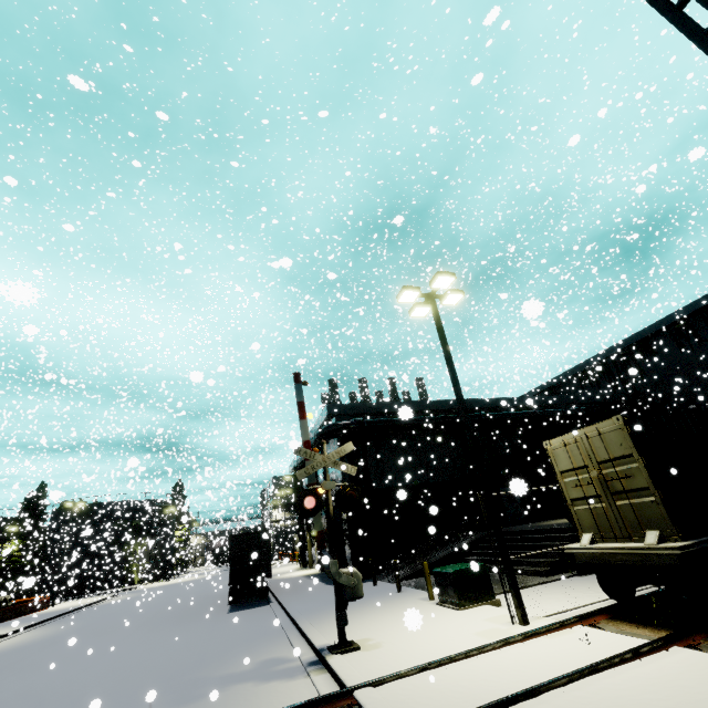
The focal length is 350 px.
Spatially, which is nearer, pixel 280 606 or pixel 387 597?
pixel 387 597

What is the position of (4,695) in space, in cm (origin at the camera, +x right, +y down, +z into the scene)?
(-1015, 993, 1030)

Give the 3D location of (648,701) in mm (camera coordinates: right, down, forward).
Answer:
(3923, 4630, 4711)

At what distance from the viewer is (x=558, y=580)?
531 inches

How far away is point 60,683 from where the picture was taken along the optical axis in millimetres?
10648

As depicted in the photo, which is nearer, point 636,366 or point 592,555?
point 592,555

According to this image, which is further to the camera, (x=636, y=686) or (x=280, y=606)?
(x=280, y=606)

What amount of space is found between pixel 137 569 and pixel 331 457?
62.3 metres

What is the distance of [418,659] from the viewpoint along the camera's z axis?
7367 millimetres

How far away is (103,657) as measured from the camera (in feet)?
42.5

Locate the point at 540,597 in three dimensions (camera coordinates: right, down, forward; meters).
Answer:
(6.01, 7.87, 11.42)

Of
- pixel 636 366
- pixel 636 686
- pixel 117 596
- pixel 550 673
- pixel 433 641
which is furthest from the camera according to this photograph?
pixel 117 596

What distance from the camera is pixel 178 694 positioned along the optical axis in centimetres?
831

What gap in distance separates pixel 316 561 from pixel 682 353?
37534 millimetres

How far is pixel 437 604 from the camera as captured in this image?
38.9 ft

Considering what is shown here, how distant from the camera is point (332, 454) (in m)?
10.8

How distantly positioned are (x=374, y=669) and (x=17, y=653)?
1972 centimetres

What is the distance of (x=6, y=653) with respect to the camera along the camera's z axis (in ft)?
54.8

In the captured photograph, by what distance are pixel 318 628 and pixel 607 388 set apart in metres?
38.5

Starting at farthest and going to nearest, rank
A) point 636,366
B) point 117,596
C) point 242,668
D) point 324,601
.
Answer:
point 117,596 > point 636,366 > point 324,601 > point 242,668

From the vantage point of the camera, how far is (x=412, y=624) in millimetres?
2676

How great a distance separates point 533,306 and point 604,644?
305 inches

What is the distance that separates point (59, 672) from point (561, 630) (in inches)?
620
